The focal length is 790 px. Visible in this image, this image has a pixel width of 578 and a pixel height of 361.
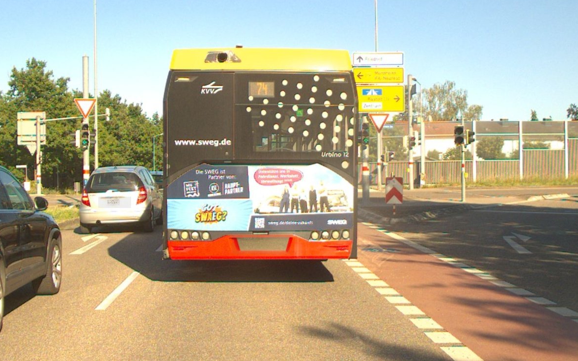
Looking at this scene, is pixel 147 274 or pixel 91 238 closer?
pixel 147 274

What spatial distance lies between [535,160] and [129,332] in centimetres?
6262

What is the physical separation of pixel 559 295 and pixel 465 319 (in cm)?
237

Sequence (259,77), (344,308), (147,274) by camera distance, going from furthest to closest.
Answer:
(147,274) > (259,77) > (344,308)

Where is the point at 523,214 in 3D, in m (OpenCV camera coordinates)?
(7.64, 1.04, 26.10)

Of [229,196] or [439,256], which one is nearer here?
[229,196]

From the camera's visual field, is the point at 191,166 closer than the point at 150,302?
No

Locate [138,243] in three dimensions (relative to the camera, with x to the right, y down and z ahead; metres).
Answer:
(-3.13, 1.25, 16.41)

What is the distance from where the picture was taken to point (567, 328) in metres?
7.93

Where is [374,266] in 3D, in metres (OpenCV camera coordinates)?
(1.36, 1.31, 12.76)

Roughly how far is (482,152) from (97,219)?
61.3 meters

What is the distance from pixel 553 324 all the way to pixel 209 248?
13.8 feet

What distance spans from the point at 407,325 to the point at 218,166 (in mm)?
3355

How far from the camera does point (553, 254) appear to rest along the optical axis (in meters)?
14.8

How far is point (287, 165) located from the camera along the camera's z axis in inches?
399

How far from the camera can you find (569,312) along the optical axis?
29.1 feet

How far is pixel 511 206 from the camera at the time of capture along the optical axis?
30.0 meters

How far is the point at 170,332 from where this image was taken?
748 centimetres

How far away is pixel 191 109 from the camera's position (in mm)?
10024

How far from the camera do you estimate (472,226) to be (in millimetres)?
21135

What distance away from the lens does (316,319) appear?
825cm

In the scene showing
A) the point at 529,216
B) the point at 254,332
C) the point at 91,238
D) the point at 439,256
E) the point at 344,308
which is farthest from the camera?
the point at 529,216

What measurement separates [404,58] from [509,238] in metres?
14.0
